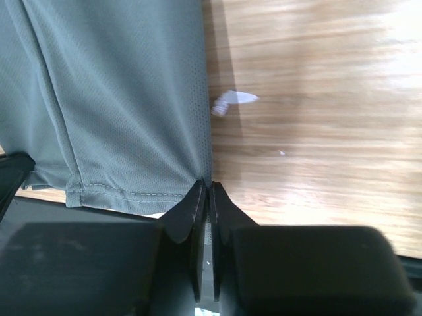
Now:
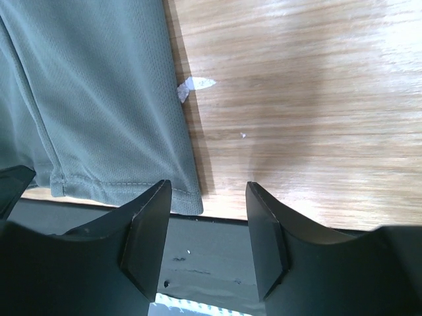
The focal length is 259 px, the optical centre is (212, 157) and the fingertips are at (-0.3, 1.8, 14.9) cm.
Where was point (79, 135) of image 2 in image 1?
[103, 144]
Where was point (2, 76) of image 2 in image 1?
[22, 77]
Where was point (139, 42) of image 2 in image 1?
[172, 53]
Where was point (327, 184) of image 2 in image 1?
[366, 207]
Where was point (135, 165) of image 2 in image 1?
[160, 177]
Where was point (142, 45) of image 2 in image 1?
[175, 56]
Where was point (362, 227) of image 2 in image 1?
[408, 253]
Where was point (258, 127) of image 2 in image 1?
[298, 146]
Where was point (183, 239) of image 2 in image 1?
[205, 251]
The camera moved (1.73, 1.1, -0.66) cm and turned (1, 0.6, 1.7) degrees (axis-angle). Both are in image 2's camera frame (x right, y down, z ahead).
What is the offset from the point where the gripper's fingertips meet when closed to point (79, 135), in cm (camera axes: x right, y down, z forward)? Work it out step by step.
In image 1: (103, 144)
Lens distortion: small
Without the rotation = (103, 144) rotated by (-1, -0.6, -1.7) degrees = (100, 152)
Disparity in x = 100 − 79 = 21 px
Pixels from centre = 100 − 212 = -112 px
Depth = (focal length × move right − pixels from centre × move ahead) ÷ disparity = (259 × 1.73 − (-112) × (-0.66)) ÷ 21 = (448.07 − 73.92) ÷ 21 = 374.15 ÷ 21 = 17.8 cm
Right of the camera = (x − centre x) × depth ÷ focal length = (79 − 212) × 17.8 ÷ 259 = -9.1 cm
Down from the camera = (y − centre y) × depth ÷ focal length = (135 − 157) × 17.8 ÷ 259 = -1.5 cm
From the fingertips = (right, down, depth) − fingertips = (-9.1, -1.5, 17.8) − (-0.3, 1.8, 14.9) = (-8.8, -3.3, 2.9) cm
Would closing now pinch that exact spot? no
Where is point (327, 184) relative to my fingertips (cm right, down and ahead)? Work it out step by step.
In image 1: (366, 207)
Lens distortion: small
Without the rotation = (366, 207) rotated by (-1, -0.6, -1.7) degrees = (364, 207)
Disparity in x = 364 − 327 = 37 px
Pixels from centre = 364 − 212 = 152 px
Depth = (focal length × move right − pixels from centre × move ahead) ÷ disparity = (259 × 1.73 − 152 × (-0.66)) ÷ 37 = (448.07 − (-100.32)) ÷ 37 = 548.39 ÷ 37 = 14.8 cm
Right of the camera = (x − centre x) × depth ÷ focal length = (327 − 212) × 14.8 ÷ 259 = 6.6 cm
Down from the camera = (y − centre y) × depth ÷ focal length = (184 − 157) × 14.8 ÷ 259 = 1.5 cm
From the fingertips = (right, down, depth) − fingertips = (6.6, 1.5, 14.8) − (-0.3, 1.8, 14.9) = (6.9, -0.3, -0.1) cm
Would closing now pinch that exact spot? no
